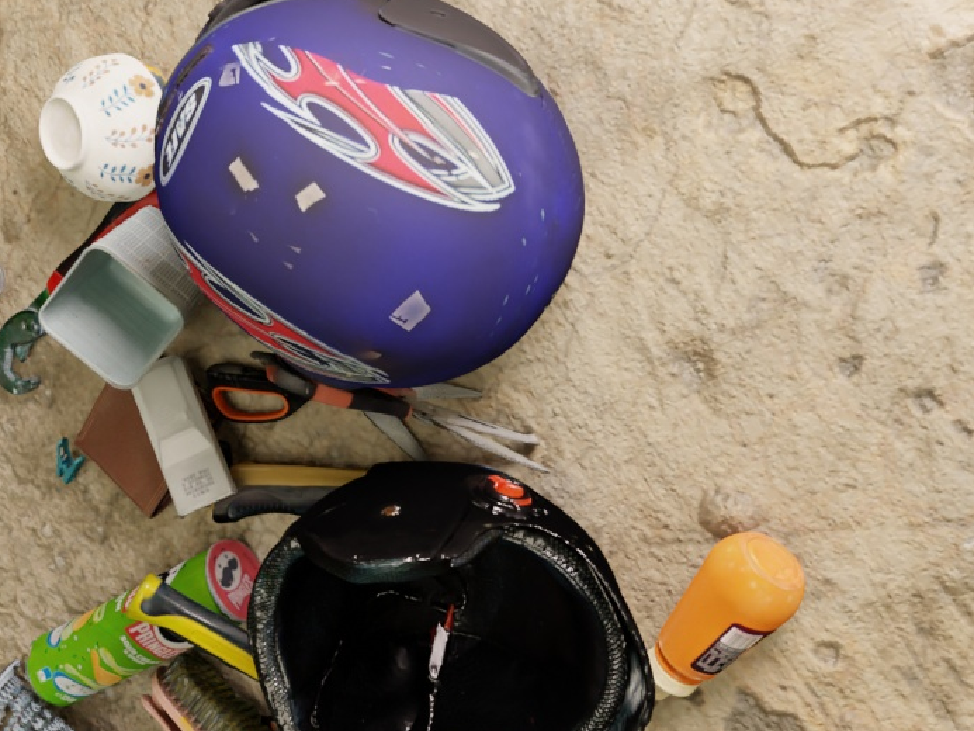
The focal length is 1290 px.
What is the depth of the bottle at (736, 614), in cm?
89.1
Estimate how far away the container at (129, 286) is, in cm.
98.2
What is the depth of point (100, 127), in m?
0.951
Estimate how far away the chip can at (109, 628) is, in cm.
110.2
